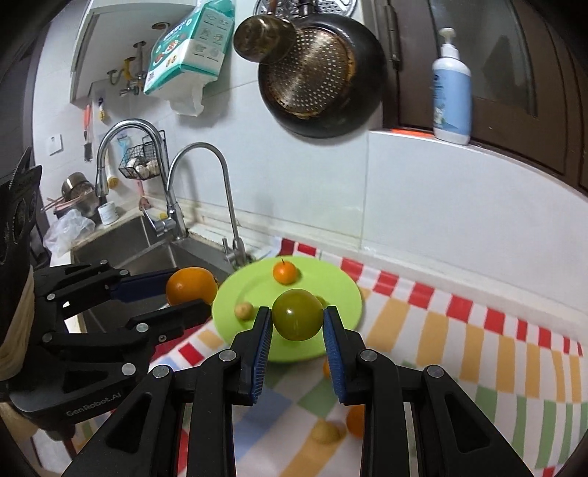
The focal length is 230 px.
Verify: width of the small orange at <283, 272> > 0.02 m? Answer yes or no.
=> Yes
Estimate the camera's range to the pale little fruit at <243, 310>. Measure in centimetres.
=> 29.3 cm
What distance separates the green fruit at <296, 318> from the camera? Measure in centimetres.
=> 11.2 cm
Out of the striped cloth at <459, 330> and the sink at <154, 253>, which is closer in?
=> The striped cloth
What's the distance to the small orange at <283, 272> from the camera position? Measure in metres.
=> 0.362 m
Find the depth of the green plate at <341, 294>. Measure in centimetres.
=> 33.5 cm
